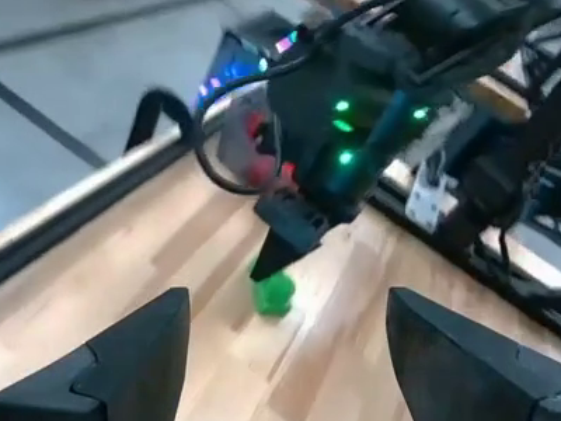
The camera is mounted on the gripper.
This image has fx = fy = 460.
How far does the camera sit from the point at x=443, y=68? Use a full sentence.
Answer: Measured from the camera, the point at x=443, y=68 is 0.295 meters away.
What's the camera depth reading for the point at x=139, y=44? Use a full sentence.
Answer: Looking through the camera, the point at x=139, y=44 is about 2.456 meters away.
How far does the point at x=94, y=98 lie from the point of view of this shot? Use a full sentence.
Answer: The distance from the camera to the point at x=94, y=98 is 1.968 meters.
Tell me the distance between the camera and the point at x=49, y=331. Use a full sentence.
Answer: The camera's distance to the point at x=49, y=331 comes out to 0.350 meters.
